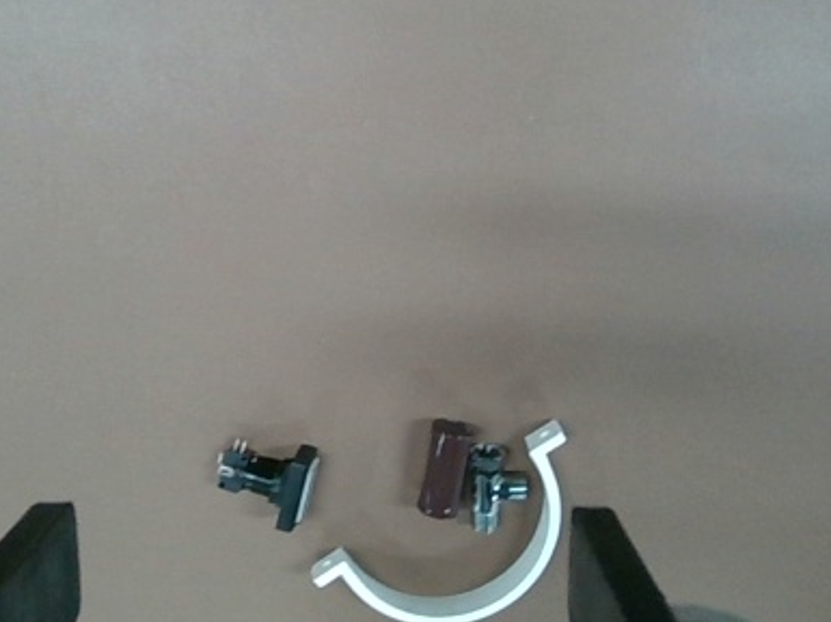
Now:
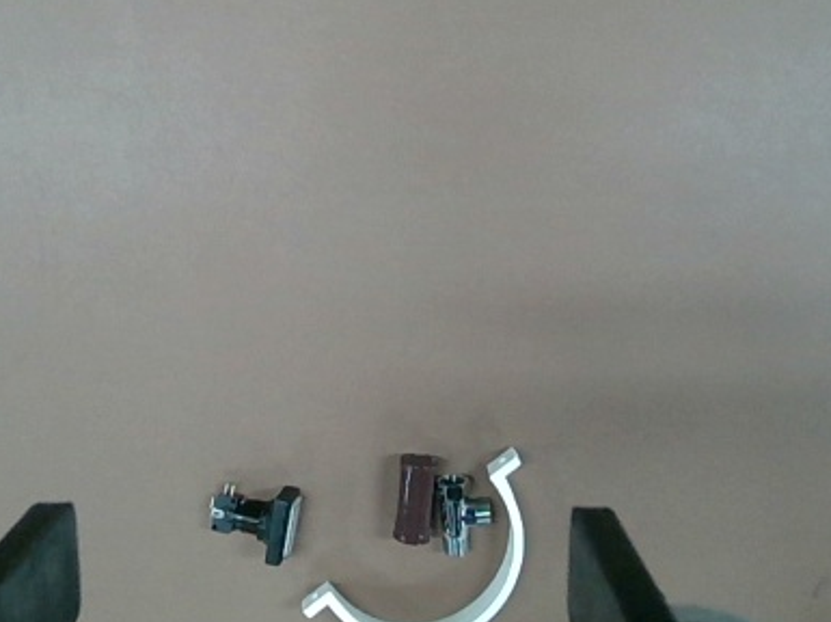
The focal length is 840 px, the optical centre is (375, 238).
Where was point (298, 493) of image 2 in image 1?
[316, 454]
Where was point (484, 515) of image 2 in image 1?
[519, 490]
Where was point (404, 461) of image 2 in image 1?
[436, 427]
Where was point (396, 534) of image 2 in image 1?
[420, 505]
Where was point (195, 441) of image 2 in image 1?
[204, 391]
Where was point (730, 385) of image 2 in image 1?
[801, 367]
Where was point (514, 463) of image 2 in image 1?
[557, 439]
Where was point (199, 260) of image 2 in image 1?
[220, 189]
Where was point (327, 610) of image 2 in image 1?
[339, 580]
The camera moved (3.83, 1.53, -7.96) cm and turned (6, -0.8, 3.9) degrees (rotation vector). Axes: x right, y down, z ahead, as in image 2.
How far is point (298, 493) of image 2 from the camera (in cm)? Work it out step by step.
In image 1: (316, 454)
Lens distortion: small
With the camera's turn undone = (316, 454) rotated by (-6, 0.8, -3.9) degrees = (344, 554)
Shift in y = 554 - 493 = 61 px
Pixels from centre = 554 - 238 = 316 px
Depth = (focal length * move down - pixels from centre * move ahead) / shift = (840 * 1.53 - 316 * (-7.96)) / 61 = (1285.2 - (-2515.36)) / 61 = 3800.56 / 61 = 62.3 cm
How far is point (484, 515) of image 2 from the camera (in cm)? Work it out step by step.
In image 1: (519, 490)
Lens distortion: small
With the camera's turn undone = (519, 490) rotated by (-6, 0.8, -3.9) degrees = (557, 579)
Shift in x = 557 - 484 = 73 px
Pixels from centre = 557 - 375 = 182 px
Depth = (focal length * move right - pixels from centre * move ahead) / shift = (840 * 3.83 - 182 * (-7.96)) / 73 = (3217.2 - (-1448.72)) / 73 = 4665.92 / 73 = 63.9 cm
